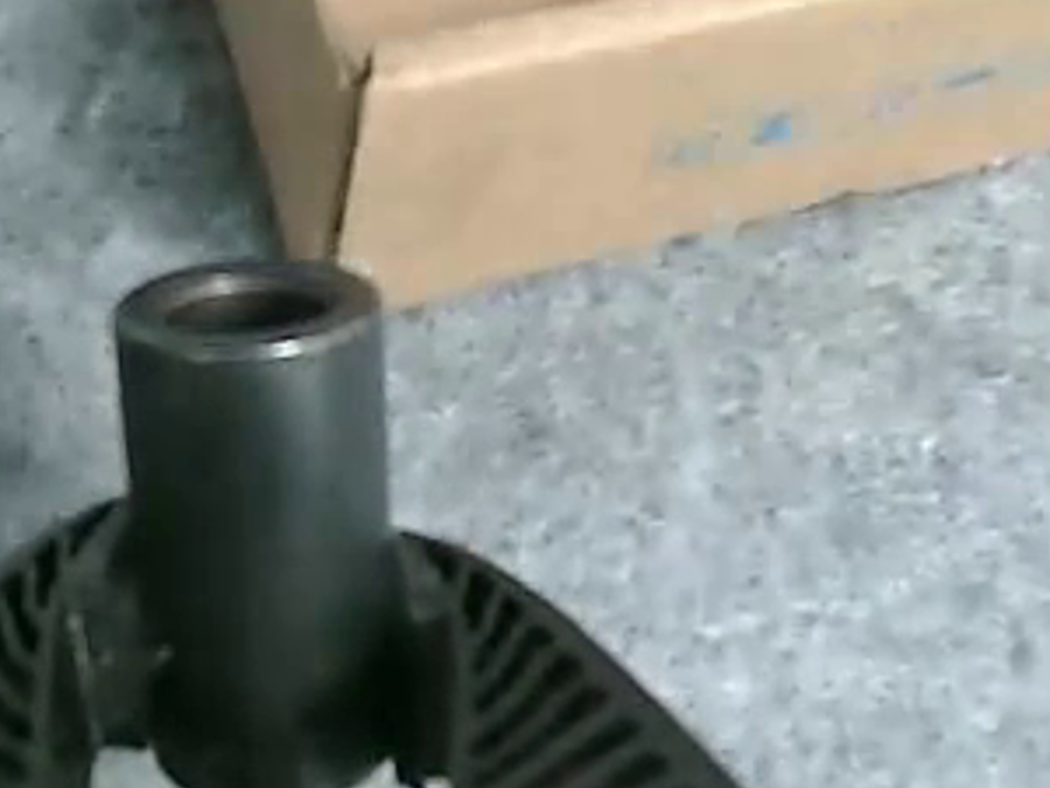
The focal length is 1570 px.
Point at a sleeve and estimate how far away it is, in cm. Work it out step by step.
Location: (257, 471)
Edge pixels: (127, 543), (389, 524)
Size in the image = √((389 − 127)² + (543 − 524)²) = 263 px
Physical size ≈ 1.9 cm
Distance from the camera = focal length × physical size / size in the image = 1570 × 1.9 / 263 = 11.3 cm
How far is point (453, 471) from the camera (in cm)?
16.6
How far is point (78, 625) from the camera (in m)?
0.11
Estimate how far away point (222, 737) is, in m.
0.11
